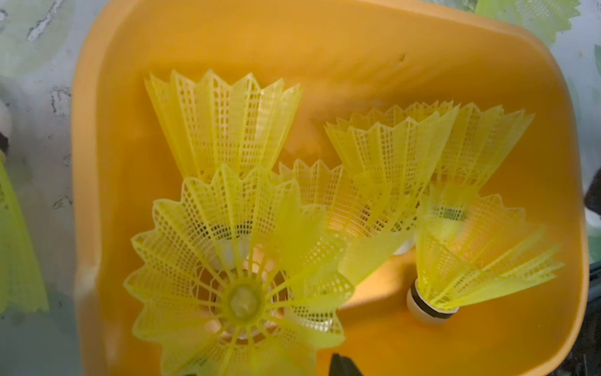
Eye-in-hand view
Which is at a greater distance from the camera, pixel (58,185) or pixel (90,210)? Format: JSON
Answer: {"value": "pixel (58,185)"}
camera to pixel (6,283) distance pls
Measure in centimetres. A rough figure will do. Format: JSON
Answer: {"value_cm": 8}
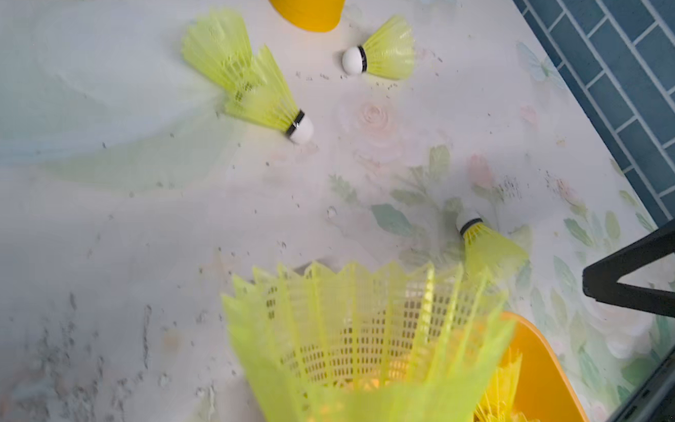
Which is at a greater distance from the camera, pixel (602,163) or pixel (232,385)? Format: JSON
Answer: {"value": "pixel (602,163)"}
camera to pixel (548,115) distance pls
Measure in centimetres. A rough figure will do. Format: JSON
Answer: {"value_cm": 55}
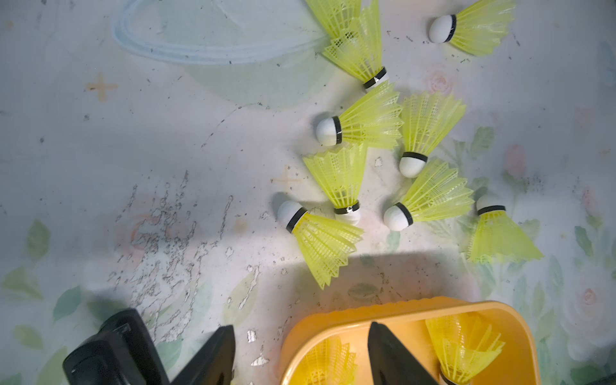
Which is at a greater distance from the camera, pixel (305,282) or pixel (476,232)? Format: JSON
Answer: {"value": "pixel (476,232)"}
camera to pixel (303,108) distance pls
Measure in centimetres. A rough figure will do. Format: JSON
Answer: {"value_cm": 24}
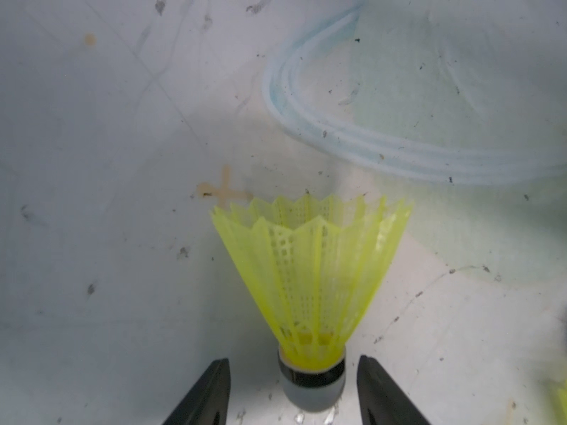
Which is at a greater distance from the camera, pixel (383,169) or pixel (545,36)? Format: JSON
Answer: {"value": "pixel (545,36)"}
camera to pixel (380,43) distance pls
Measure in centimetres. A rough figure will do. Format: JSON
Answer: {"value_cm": 13}
